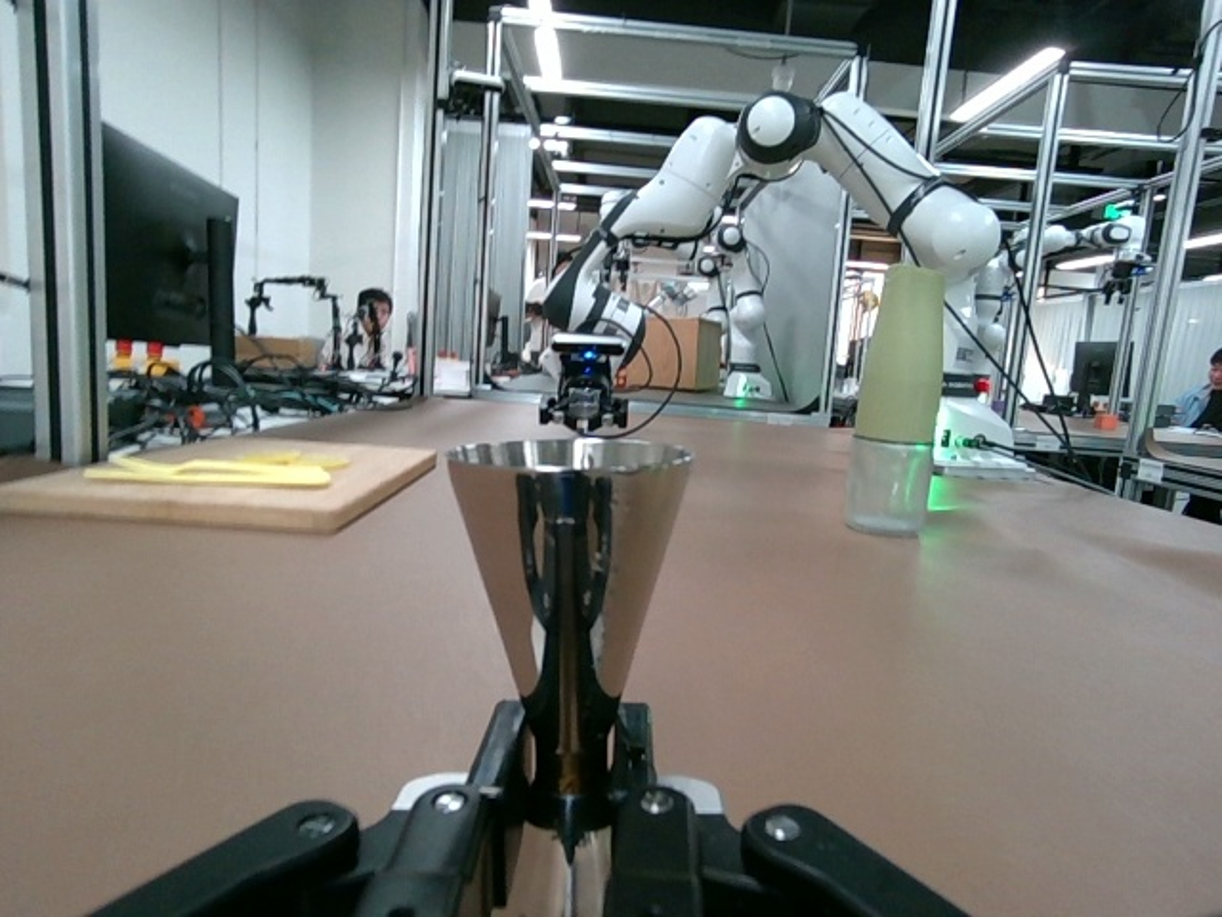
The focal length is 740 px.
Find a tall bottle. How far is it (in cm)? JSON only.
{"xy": [902, 381], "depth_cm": 63.1}
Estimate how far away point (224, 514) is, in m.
0.515
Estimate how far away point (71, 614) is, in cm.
34.2
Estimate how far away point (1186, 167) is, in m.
1.686
